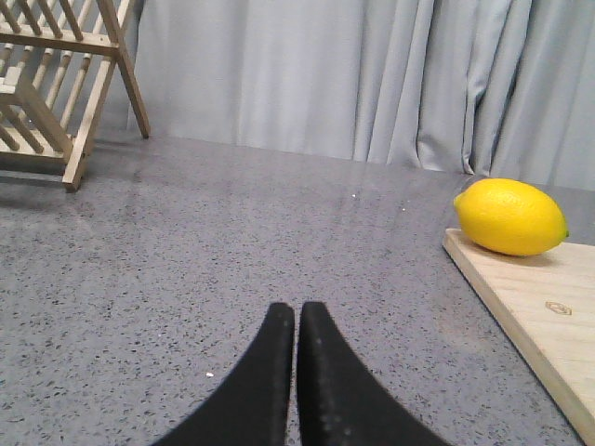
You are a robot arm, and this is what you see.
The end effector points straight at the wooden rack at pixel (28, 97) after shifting 21.3cm left and 2.2cm up.
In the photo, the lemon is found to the right of the gripper.
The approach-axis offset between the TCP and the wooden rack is 28.6cm.
